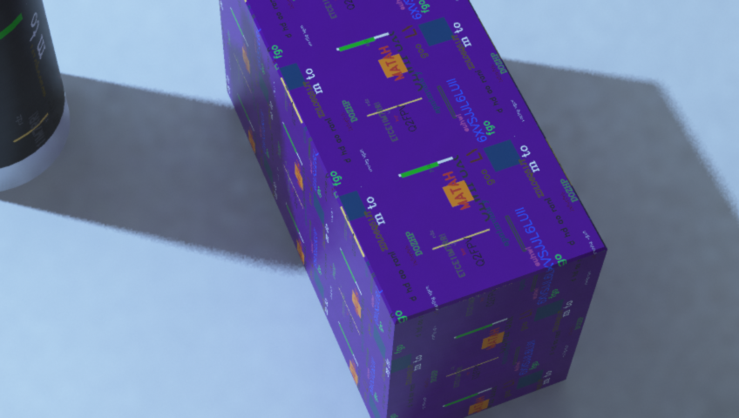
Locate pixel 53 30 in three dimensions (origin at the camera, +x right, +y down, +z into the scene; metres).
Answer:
(-0.127, -0.071, 0.623)

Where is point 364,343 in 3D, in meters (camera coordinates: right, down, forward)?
(-0.002, 0.044, 0.506)

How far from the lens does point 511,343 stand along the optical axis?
19.73 inches

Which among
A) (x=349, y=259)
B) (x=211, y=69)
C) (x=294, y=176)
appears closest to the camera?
(x=349, y=259)

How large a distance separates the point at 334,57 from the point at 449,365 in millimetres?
106

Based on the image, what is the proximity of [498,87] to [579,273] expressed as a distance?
0.067 meters

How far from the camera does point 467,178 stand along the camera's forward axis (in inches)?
18.88

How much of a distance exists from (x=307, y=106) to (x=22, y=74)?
0.366 feet

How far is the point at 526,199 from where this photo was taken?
0.476 meters

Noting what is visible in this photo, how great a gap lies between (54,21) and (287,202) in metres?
0.138

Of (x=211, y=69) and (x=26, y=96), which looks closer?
(x=26, y=96)

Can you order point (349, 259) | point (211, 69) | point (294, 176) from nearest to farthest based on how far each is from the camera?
point (349, 259), point (294, 176), point (211, 69)

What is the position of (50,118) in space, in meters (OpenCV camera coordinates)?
(-0.118, -0.033, 0.572)

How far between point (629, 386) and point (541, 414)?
0.111 ft

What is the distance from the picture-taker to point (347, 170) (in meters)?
0.480

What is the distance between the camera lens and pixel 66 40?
621 millimetres

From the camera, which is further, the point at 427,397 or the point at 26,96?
the point at 26,96

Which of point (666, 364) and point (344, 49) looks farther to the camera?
point (666, 364)

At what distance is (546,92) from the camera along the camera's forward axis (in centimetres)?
61.4

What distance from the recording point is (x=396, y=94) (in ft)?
1.625

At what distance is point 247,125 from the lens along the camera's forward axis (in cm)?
59.0

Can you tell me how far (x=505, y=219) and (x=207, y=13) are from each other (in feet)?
0.680

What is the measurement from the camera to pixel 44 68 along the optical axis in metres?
0.552
